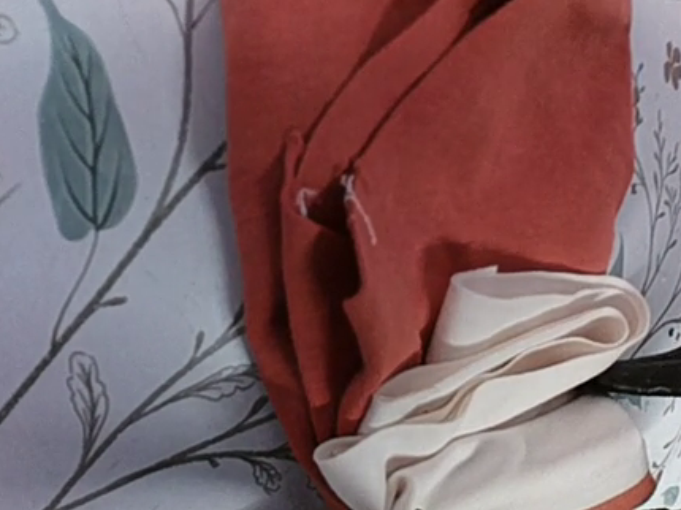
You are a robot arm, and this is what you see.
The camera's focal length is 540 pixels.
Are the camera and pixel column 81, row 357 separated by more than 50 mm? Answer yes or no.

yes

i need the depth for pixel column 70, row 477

About 74 mm from the camera.

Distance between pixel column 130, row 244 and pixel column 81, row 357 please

~18 mm

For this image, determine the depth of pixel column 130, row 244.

Pixel column 130, row 244 sits about 75 mm away.

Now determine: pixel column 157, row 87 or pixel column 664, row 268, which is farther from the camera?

Pixel column 664, row 268, it's more distant.

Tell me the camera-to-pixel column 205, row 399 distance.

Close to 84 mm.

